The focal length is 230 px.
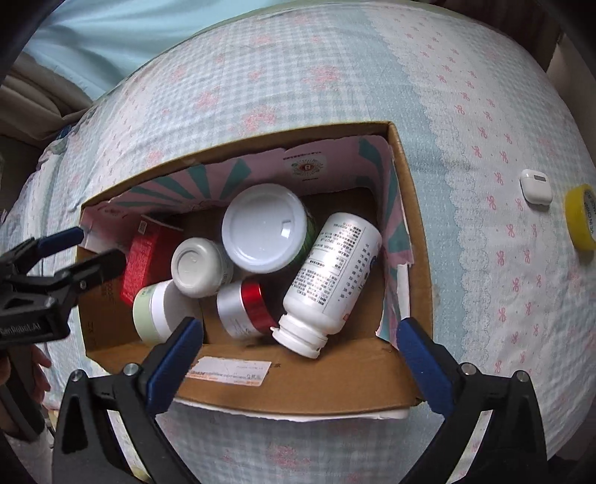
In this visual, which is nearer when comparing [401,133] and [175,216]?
[401,133]

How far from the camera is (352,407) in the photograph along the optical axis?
0.102 m

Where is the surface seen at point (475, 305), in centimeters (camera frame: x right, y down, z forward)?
(17.6, 5.0, 17.2)

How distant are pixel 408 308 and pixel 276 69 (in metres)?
0.325

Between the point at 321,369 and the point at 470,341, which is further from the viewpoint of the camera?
the point at 470,341

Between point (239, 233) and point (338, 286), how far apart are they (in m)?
0.083

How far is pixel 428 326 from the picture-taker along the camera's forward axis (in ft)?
0.320

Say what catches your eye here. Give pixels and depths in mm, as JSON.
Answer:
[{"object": "box", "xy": [406, 238], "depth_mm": 114}]

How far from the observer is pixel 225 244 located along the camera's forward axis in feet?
0.560

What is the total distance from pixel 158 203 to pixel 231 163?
10.6 centimetres

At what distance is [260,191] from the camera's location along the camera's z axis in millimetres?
166

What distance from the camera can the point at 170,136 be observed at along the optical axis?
26.2 centimetres

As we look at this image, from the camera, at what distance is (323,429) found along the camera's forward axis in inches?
7.37

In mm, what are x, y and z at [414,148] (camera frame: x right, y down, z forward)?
(119, -109, 194)

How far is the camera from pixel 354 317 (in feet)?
0.624

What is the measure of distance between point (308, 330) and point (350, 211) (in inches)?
4.28

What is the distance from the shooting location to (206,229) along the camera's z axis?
0.228 metres

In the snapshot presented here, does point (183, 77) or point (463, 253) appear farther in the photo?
point (183, 77)
